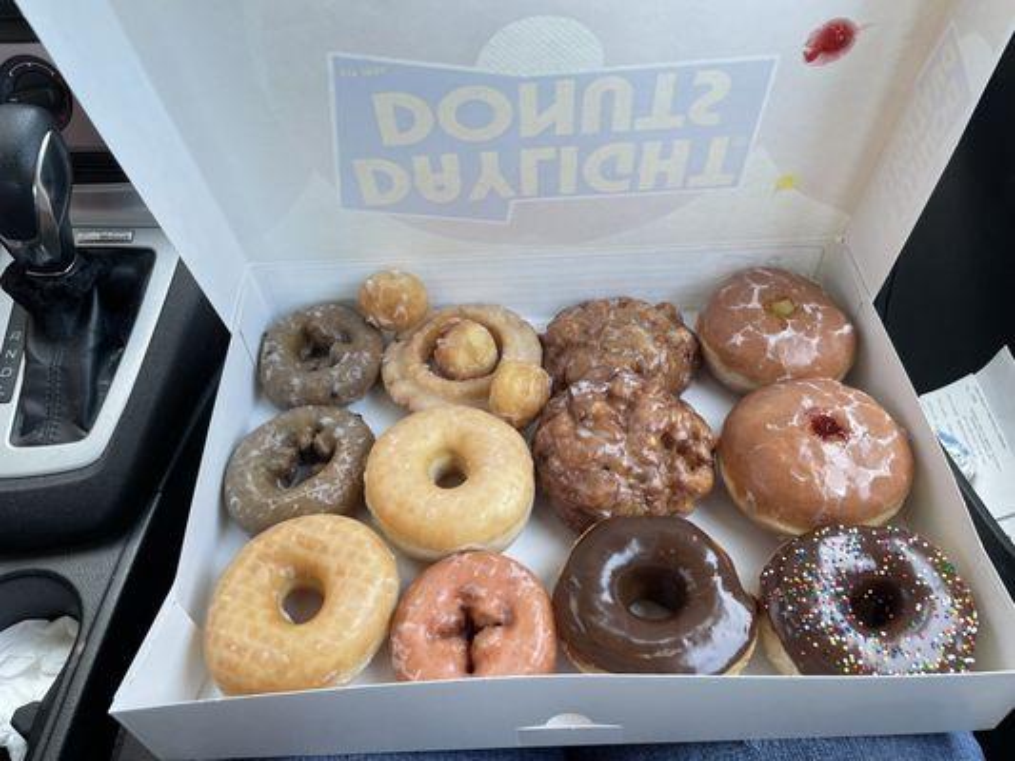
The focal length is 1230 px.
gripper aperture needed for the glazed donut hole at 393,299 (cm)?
Close to 3.7 cm.
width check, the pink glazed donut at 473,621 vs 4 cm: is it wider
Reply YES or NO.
YES
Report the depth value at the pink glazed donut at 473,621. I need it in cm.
The depth is 56.8 cm.
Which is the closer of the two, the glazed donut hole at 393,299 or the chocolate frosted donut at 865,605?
The chocolate frosted donut is closer.
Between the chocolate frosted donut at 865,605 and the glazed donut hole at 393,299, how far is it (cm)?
About 28.7 cm, straight-line.
